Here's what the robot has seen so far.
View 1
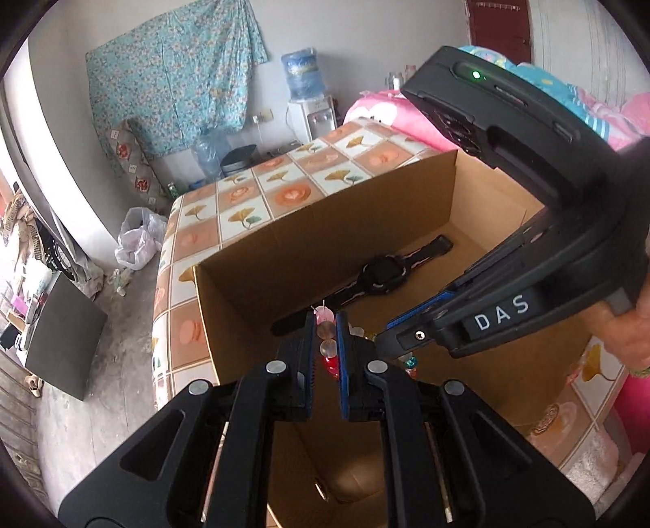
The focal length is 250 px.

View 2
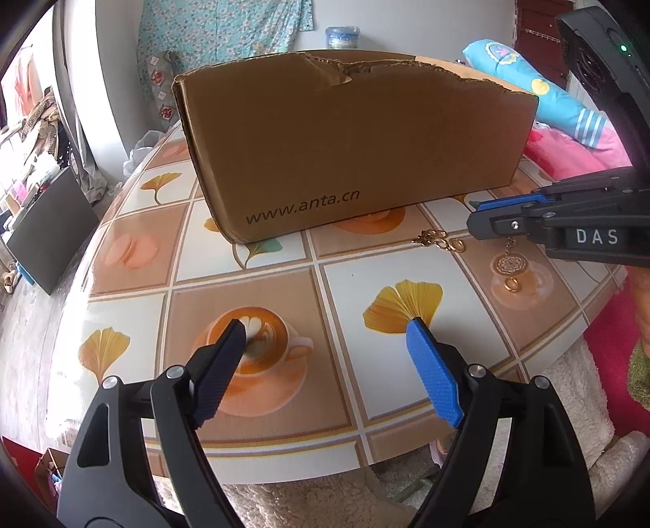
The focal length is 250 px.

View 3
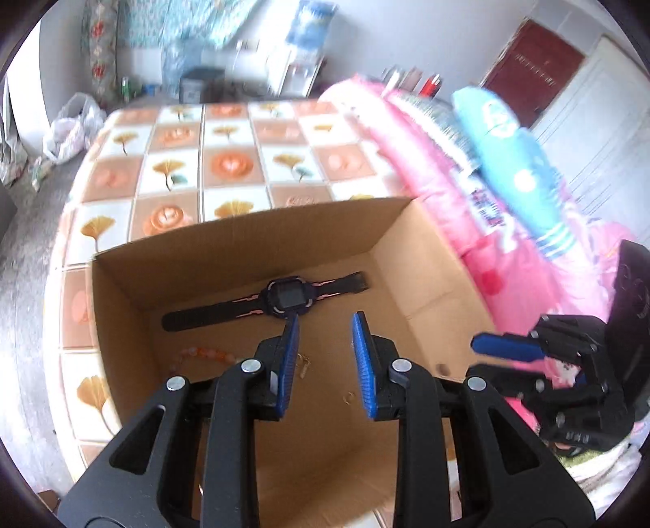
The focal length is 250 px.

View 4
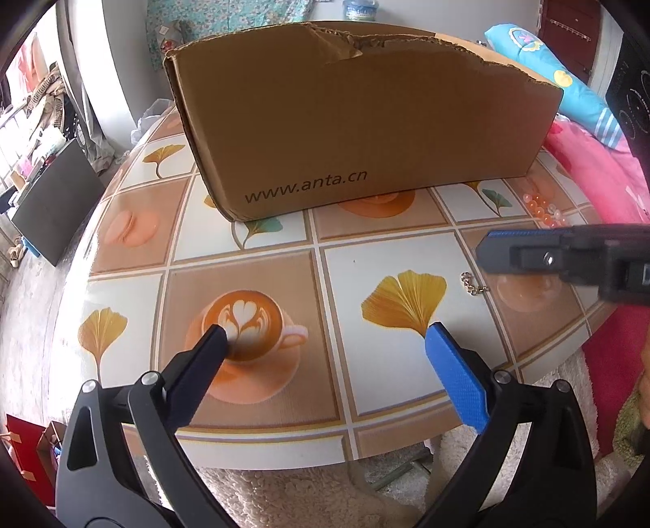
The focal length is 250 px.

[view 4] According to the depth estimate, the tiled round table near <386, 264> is 5.5 inches from the camera.
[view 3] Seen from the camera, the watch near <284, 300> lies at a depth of 9.8 inches.
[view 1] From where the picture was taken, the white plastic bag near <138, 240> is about 45.7 inches away.
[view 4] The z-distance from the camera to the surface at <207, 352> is 3.5 inches.
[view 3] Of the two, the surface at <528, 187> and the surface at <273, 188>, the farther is the surface at <528, 187>.
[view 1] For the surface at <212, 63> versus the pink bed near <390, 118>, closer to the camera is the pink bed near <390, 118>.
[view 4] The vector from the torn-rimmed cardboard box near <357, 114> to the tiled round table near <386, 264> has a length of 3.3 inches.
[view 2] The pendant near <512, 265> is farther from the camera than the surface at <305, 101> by 1.8 inches.
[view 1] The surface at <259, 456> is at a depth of 1.7 inches.
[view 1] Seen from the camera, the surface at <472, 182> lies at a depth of 9.8 inches.
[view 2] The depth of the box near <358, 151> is 5.5 inches.
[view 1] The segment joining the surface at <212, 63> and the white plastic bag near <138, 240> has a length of 50.9 inches.
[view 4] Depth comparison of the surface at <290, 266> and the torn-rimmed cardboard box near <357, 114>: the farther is the surface at <290, 266>.
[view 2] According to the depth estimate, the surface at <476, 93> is 4.9 inches from the camera.
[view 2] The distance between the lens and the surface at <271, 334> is 4.9 inches.
